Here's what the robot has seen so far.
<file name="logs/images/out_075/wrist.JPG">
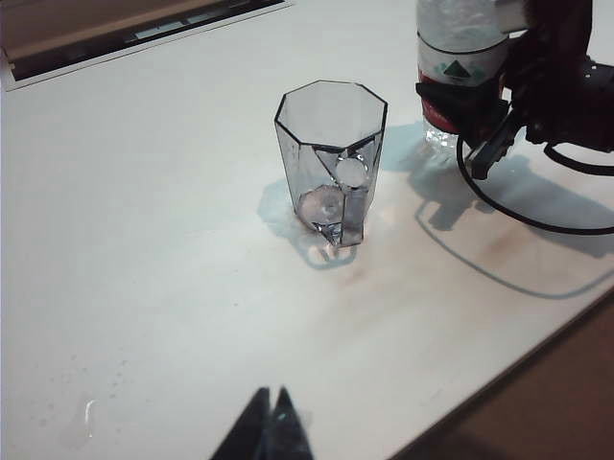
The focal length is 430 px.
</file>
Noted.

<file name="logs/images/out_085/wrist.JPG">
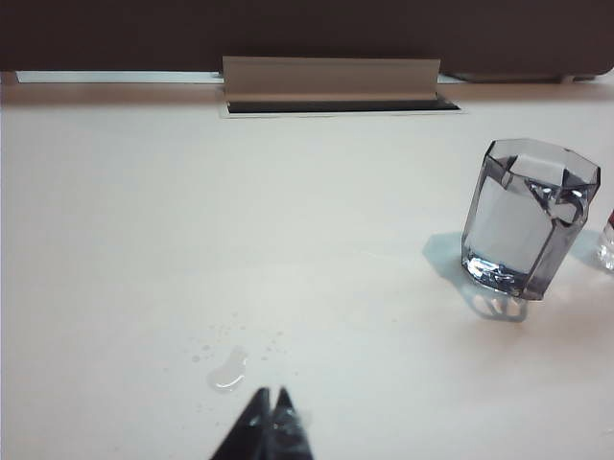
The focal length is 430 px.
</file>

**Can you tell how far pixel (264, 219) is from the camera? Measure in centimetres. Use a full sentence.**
Pixel (264, 219) has a depth from the camera of 41.5 cm.

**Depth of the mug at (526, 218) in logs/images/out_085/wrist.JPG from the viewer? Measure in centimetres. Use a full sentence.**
The mug at (526, 218) in logs/images/out_085/wrist.JPG is at a depth of 29.8 cm.

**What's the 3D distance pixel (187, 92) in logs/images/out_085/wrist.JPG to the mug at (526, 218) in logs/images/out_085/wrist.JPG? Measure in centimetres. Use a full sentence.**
Pixel (187, 92) in logs/images/out_085/wrist.JPG and the mug at (526, 218) in logs/images/out_085/wrist.JPG are 56.8 cm apart.

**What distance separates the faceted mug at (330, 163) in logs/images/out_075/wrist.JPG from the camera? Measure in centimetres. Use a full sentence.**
Relative to the camera, the faceted mug at (330, 163) in logs/images/out_075/wrist.JPG sits at a depth of 28.3 cm.

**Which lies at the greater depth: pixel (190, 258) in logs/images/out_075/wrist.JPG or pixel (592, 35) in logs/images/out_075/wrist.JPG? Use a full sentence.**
Of pixel (190, 258) in logs/images/out_075/wrist.JPG and pixel (592, 35) in logs/images/out_075/wrist.JPG, the camera is farther from pixel (592, 35) in logs/images/out_075/wrist.JPG.

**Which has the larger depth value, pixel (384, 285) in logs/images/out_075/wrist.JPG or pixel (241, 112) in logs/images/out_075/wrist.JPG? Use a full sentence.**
Of pixel (384, 285) in logs/images/out_075/wrist.JPG and pixel (241, 112) in logs/images/out_075/wrist.JPG, the one farther from the camera is pixel (241, 112) in logs/images/out_075/wrist.JPG.

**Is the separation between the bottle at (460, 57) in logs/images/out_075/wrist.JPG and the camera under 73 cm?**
Yes

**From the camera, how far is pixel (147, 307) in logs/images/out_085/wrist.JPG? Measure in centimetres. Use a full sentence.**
Relative to the camera, pixel (147, 307) in logs/images/out_085/wrist.JPG sits at a depth of 31.1 cm.

